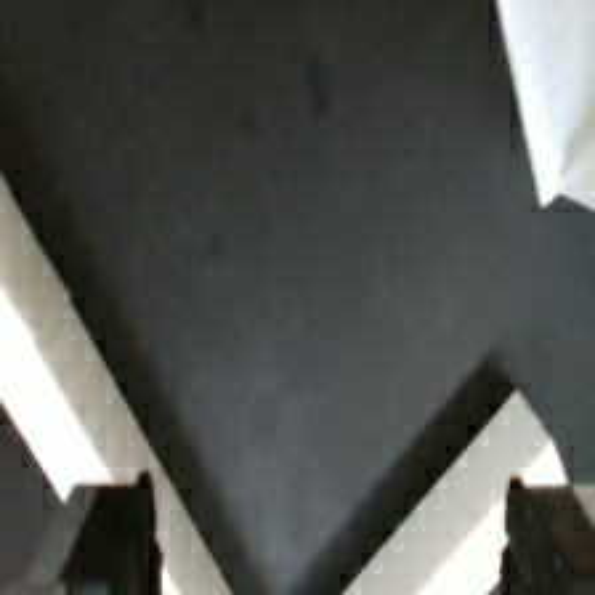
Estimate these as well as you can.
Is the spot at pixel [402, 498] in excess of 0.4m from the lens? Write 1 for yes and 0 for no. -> 0
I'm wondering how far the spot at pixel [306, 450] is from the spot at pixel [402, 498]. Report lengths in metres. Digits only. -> 0.052
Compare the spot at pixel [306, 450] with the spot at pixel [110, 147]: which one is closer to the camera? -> spot at pixel [110, 147]
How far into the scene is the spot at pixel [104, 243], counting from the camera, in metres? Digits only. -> 0.188
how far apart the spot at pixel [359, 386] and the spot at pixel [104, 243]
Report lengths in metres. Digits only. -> 0.124
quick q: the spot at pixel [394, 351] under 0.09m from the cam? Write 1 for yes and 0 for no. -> 0
